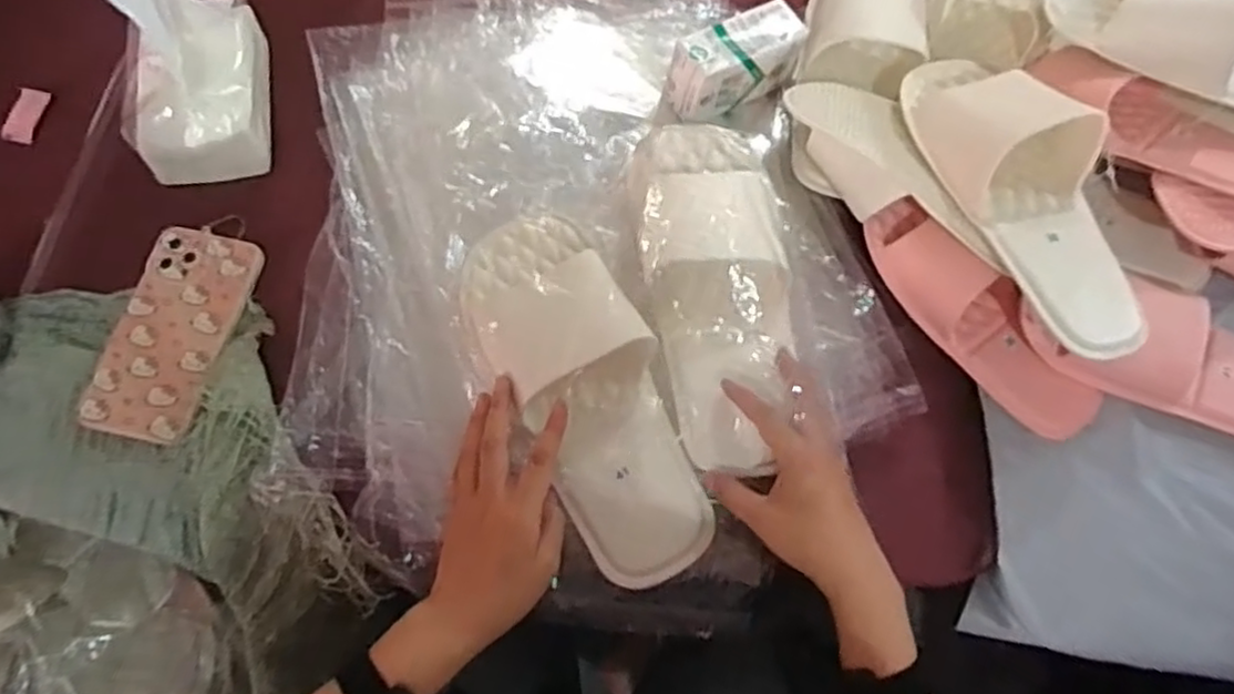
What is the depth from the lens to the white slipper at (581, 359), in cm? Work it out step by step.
Edge pixels: (503, 224), (688, 567)
Physical size parallel to the image plane ≈ 26.8 cm
Size in the image = √((688 - 503)² + (567 - 224)²) = 390 px
Focal length ≈ 760 px
Depth = focal length · physical size / size in the image = 760 · 26.8 / 390 = 52.2 cm
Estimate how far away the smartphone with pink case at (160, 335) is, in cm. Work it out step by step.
Edge pixels: (209, 225), (109, 434)
Physical size parallel to the image plane ≈ 17.1 cm
Size in the image = √((209 - 109)² + (434 - 225)²) = 232 px
Depth = focal length · physical size / size in the image = 760 · 17.1 / 232 = 56.0 cm
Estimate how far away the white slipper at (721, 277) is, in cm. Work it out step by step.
Edge pixels: (685, 123), (759, 474)
Physical size parallel to the image plane ≈ 25.7 cm
Size in the image = √((759 - 685)² + (474 - 123)²) = 359 px
Depth = focal length · physical size / size in the image = 760 · 25.7 / 359 = 54.4 cm
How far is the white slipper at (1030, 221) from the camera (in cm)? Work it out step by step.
Edge pixels: (928, 63), (1138, 348)
Physical size parallel to the image plane ≈ 25.8 cm
Size in the image = √((1138 - 928)² + (348 - 63)²) = 354 px
Depth = focal length · physical size / size in the image = 760 · 25.8 / 354 = 55.4 cm
